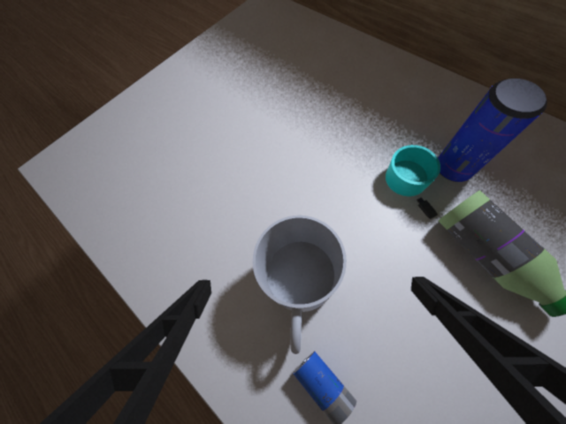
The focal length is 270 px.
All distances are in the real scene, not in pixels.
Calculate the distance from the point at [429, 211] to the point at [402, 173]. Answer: About 6.5 cm.
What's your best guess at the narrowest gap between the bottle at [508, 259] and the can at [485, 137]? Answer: About 3.2 cm.
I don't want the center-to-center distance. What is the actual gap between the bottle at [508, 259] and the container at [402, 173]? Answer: About 4.2 cm.
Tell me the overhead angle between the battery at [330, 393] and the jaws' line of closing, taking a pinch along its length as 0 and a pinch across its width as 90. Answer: About 49 degrees.
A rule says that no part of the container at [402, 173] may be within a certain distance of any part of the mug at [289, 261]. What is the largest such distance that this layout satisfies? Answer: About 13.0 cm.
